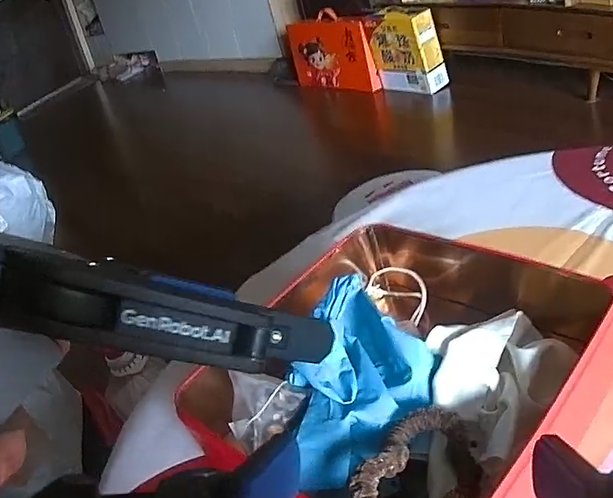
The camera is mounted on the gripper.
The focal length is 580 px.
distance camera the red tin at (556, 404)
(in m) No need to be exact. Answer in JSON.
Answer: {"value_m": 0.2}
